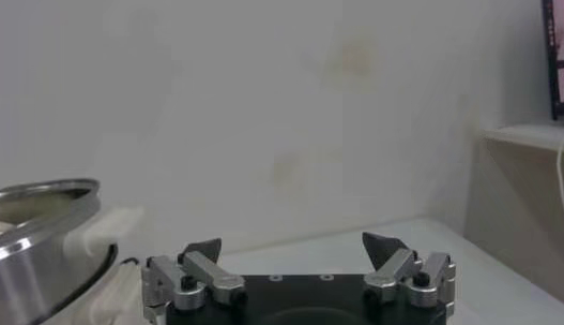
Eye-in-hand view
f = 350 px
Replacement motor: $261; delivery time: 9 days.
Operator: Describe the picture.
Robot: A robot gripper with two open jaws faces a pale, slightly stained wall over a white surface, with a shiny round container on the left and part of a screen above a shelf on the right.
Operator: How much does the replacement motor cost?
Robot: The replacement motor costs $261.
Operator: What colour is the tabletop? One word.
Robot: White
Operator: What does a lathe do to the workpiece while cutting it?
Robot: It spins it
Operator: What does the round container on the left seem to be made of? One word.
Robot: Metal
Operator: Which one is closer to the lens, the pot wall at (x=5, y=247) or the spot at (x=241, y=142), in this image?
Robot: pot wall at (x=5, y=247)
